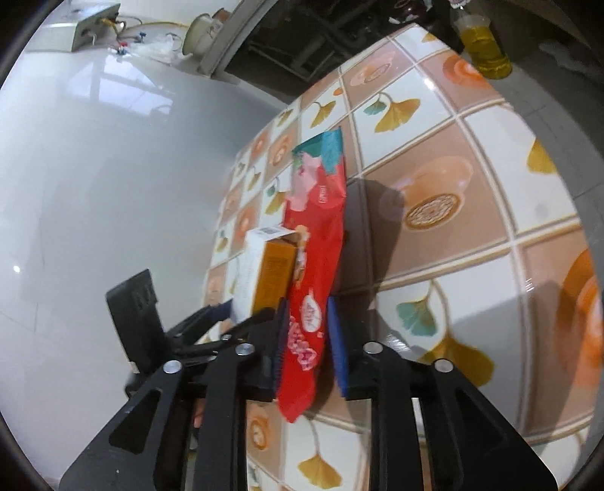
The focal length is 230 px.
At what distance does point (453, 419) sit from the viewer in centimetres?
4.3

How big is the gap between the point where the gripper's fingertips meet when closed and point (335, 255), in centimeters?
3.7

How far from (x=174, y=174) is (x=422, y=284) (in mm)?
642

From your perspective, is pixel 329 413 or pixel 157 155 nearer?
pixel 329 413

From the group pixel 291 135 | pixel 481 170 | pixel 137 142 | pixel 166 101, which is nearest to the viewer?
pixel 481 170

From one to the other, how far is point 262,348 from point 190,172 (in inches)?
25.10

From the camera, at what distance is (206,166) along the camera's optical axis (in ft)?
2.036

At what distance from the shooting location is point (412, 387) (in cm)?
6.6

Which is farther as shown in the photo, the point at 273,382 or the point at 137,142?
the point at 137,142

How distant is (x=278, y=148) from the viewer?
366 mm

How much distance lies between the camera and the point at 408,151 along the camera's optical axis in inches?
6.06

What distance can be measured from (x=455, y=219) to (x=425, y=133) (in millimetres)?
75

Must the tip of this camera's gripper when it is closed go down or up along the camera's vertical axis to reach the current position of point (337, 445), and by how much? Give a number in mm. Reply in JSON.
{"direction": "down", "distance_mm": 107}

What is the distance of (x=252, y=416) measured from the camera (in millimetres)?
213

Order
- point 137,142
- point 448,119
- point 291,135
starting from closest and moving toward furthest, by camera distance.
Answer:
point 448,119 → point 291,135 → point 137,142

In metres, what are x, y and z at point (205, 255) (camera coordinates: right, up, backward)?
(-0.258, -0.017, -0.537)

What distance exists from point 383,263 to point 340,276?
3.9cm

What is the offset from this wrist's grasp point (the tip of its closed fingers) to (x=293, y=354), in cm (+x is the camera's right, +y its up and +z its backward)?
(-1.3, -4.3, -3.3)

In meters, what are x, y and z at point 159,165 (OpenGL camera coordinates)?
(-0.408, 0.225, -0.512)

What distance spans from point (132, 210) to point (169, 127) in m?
0.315

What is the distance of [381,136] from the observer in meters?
0.182

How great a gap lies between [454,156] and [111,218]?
614mm

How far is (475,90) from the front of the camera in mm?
109

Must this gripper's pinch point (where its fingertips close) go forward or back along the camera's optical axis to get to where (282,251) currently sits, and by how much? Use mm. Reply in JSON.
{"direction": "forward", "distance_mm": 63}

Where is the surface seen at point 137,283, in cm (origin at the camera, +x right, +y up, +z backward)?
(-15.2, -3.1, -16.3)

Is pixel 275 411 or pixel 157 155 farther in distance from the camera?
pixel 157 155

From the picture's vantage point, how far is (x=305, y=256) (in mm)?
178
